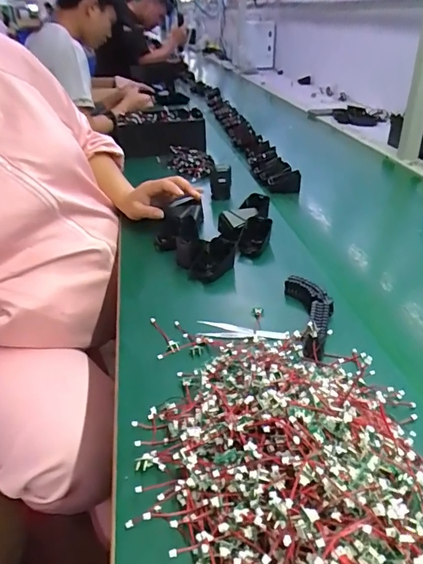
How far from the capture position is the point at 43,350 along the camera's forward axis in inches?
27.18

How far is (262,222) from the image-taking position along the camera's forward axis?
0.733m

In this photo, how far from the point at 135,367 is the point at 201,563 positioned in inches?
8.75

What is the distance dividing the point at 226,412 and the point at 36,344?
39.9cm

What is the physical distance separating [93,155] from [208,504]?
0.743 metres

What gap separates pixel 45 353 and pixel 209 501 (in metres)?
0.437

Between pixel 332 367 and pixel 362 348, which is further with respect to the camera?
pixel 362 348

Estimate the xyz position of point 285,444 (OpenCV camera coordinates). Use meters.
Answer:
(0.056, 0.123, 0.340)

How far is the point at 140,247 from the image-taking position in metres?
0.773

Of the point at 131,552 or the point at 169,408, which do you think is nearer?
the point at 131,552

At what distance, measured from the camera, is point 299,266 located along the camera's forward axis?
0.769 metres

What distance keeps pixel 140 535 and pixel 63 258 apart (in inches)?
18.46

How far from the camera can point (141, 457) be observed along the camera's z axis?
388 mm

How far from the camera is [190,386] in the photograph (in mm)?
455

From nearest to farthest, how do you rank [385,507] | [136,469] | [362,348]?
[385,507] < [136,469] < [362,348]

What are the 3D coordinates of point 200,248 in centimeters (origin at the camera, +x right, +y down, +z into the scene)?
(-1.6, -5.0, 66.7)

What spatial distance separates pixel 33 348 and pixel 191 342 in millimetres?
299

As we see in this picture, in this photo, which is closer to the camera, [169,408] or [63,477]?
[169,408]

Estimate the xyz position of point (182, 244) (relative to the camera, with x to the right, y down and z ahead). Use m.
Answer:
(-0.045, -0.058, 0.696)

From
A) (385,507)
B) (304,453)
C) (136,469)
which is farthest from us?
(136,469)

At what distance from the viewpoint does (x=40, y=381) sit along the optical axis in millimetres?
682

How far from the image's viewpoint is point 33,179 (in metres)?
0.672

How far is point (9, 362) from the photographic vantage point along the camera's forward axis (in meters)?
0.672
